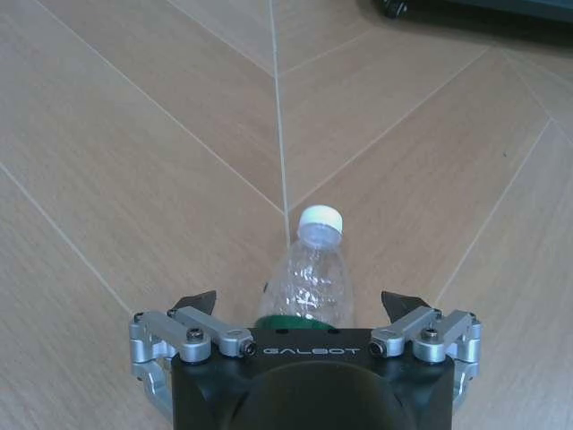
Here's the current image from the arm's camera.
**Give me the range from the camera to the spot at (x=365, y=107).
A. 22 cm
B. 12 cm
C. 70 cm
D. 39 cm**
D

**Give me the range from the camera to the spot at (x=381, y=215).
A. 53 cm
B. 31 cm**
B

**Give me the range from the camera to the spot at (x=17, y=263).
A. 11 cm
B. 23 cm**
B

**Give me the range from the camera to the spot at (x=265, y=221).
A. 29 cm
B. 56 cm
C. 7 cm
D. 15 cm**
A

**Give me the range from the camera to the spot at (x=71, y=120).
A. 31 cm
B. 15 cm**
A

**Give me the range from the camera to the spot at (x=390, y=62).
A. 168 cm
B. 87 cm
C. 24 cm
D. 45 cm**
D

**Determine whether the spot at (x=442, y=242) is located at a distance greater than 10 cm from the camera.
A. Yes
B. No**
A

